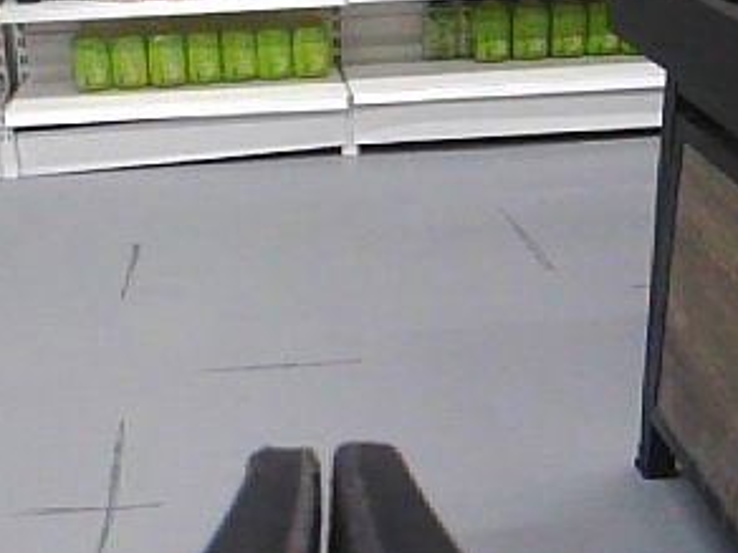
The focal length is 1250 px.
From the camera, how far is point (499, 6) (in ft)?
10.952

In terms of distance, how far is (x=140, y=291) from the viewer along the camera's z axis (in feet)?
7.959

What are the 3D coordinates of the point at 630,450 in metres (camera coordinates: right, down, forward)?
(0.385, 0.258, 1.883)

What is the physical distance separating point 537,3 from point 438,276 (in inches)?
46.36

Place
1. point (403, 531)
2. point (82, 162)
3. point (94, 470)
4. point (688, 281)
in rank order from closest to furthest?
point (403, 531), point (688, 281), point (94, 470), point (82, 162)

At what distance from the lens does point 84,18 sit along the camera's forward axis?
307.2 cm

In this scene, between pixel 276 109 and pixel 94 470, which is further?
pixel 276 109

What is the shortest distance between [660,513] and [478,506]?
0.806 feet

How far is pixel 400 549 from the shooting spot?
3.95 inches

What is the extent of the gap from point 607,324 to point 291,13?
1.398 metres

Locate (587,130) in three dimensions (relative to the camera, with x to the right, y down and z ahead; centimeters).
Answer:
(56.8, -38.3, 327.5)

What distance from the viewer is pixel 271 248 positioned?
103.41 inches

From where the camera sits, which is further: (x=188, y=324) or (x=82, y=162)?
(x=82, y=162)

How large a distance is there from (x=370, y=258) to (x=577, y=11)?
118.0 centimetres

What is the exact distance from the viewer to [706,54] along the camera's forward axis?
1329mm

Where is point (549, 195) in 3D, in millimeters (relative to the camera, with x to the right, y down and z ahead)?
(417, -188, 2911)

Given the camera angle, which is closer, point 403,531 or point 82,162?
point 403,531

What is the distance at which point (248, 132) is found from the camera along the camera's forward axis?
10.371 ft

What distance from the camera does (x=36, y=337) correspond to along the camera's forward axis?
225.5cm

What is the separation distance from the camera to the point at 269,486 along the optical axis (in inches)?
5.28

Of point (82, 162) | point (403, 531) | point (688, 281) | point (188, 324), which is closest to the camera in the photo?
point (403, 531)

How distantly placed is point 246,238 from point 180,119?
0.576 metres

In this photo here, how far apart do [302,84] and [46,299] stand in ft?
3.712
